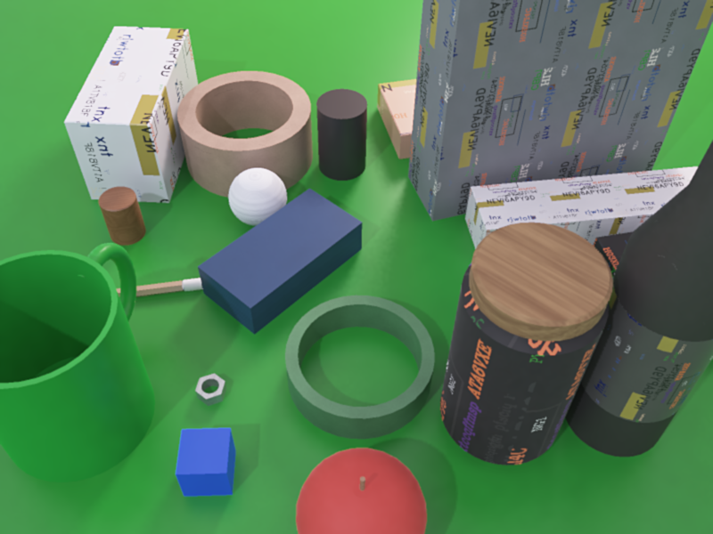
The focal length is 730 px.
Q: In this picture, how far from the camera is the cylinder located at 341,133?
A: approx. 55.1 centimetres
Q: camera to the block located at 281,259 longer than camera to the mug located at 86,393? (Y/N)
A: Y
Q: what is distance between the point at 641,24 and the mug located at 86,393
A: approx. 40.7 centimetres
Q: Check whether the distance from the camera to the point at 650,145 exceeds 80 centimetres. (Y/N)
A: N
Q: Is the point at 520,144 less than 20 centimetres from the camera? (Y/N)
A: N
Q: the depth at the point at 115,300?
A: approx. 37.5 centimetres
